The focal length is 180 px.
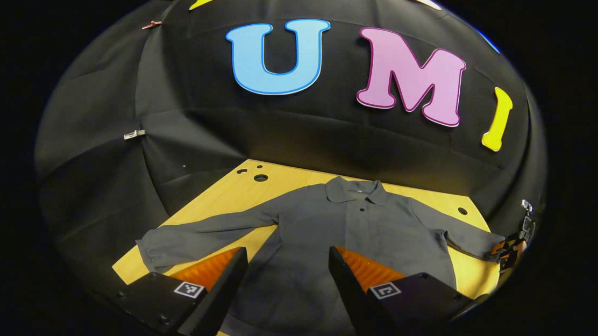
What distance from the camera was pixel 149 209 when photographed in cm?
53.2

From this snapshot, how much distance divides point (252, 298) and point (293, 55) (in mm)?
640

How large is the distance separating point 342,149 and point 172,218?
0.59 m

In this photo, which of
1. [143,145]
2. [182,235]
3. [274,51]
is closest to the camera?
[182,235]

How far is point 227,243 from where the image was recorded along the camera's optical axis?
32.9 centimetres

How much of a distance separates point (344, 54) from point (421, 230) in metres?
0.58

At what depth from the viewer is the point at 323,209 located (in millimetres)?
455

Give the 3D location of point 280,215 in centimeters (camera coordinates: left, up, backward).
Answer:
(4.6, -13.7, -41.6)

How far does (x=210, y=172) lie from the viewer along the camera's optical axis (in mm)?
746

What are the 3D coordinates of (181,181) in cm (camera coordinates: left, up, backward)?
(54.4, -6.4, -66.4)

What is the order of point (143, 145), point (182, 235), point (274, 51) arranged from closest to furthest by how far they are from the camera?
1. point (182, 235)
2. point (274, 51)
3. point (143, 145)

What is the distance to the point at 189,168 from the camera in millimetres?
684

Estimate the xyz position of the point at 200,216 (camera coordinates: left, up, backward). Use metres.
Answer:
(0.275, -0.155, -0.411)

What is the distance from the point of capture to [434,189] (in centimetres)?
52.4

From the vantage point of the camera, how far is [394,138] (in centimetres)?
45.9

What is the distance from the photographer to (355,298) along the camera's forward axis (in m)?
0.07

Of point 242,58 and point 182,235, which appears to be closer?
point 182,235

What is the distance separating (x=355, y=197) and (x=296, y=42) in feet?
1.80

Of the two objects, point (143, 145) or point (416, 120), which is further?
point (143, 145)

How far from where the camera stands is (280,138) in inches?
23.52

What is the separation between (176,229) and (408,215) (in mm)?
637

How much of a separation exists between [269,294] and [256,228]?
19.2cm
